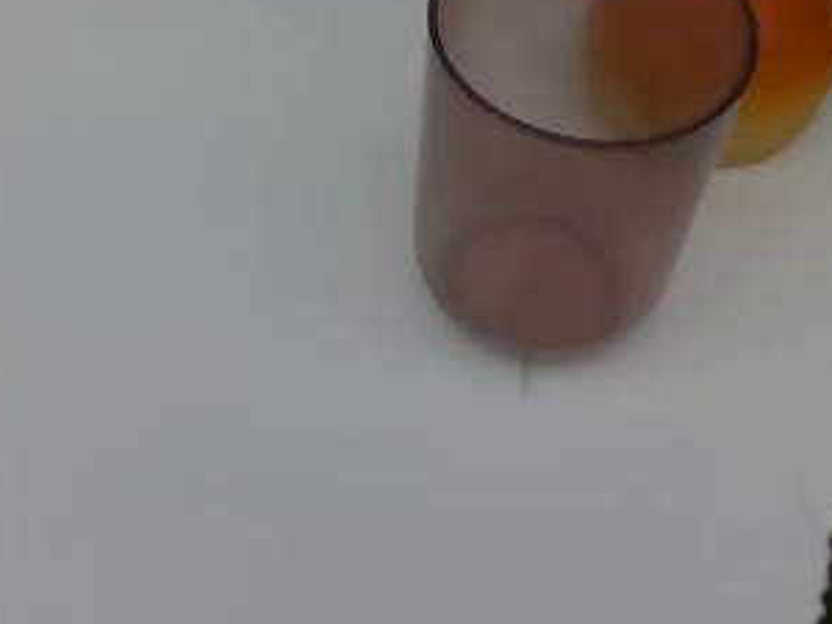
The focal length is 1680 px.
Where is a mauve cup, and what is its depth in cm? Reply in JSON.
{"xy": [592, 37], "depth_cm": 40.6}
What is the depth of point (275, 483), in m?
0.41
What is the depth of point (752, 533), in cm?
40.0
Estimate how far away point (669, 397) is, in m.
0.42
